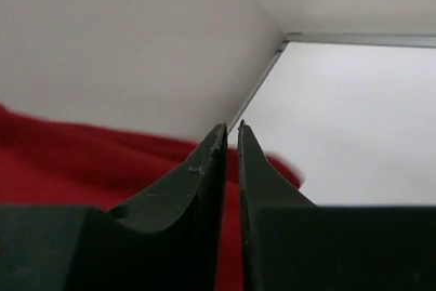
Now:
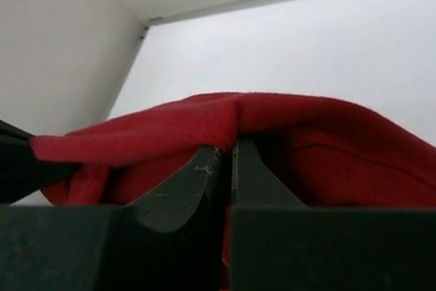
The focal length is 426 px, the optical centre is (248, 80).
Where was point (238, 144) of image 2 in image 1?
on the gripper
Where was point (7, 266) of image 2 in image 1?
on the gripper
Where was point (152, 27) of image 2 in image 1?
[290, 42]
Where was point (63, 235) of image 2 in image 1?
on the gripper
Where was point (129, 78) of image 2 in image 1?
[260, 91]
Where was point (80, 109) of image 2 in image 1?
[210, 113]
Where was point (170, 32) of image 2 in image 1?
[308, 52]
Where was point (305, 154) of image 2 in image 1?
moved
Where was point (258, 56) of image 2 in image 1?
[396, 105]
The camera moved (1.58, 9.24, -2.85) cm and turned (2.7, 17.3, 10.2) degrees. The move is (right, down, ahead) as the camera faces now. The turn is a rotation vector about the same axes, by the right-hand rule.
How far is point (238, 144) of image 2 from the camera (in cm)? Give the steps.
Same point in image 1: it moves with the camera, so can't triangulate
Estimated depth ≈ 12.5 cm
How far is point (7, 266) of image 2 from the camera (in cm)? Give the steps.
Same point in image 1: it moves with the camera, so can't triangulate
Estimated depth ≈ 3.1 cm
